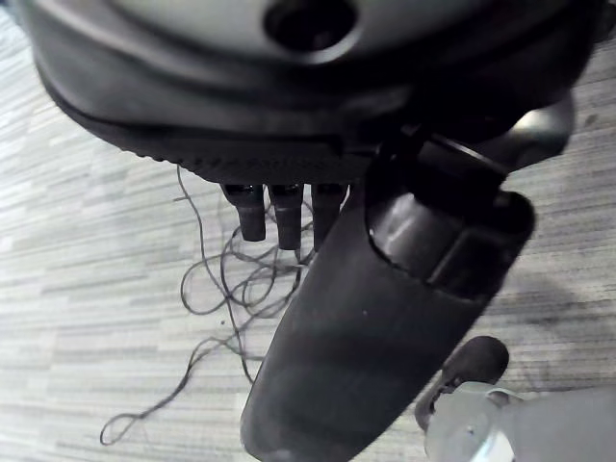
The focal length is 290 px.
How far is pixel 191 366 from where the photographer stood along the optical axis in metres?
0.66

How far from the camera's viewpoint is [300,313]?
10.5 cm

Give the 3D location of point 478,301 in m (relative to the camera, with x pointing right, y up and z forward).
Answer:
(0.036, -0.014, 0.067)

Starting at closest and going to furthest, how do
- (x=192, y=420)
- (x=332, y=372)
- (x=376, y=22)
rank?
(x=376, y=22), (x=332, y=372), (x=192, y=420)

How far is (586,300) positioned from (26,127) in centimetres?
183.2

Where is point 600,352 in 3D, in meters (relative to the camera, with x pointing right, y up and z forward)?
(0.441, -0.175, 0.455)

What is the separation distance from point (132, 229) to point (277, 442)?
884 millimetres

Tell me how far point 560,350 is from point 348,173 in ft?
1.91

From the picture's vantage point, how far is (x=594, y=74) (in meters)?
0.57

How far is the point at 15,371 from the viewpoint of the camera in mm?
807

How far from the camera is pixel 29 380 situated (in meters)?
0.78

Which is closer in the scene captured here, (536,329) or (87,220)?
(536,329)

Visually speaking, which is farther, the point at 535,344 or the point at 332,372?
the point at 535,344

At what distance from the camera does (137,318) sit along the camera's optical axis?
2.430ft

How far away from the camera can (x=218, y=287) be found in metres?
0.70

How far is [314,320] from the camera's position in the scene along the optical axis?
9.9cm

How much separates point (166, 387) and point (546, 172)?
0.91 m

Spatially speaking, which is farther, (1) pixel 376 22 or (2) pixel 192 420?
(2) pixel 192 420

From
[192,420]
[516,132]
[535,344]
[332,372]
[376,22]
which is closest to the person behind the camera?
[376,22]

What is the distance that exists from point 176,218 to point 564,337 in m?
0.89

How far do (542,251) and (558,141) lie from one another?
0.55m

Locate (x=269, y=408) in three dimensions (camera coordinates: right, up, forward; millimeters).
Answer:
(-23, -72, 126)

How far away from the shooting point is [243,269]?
695 mm
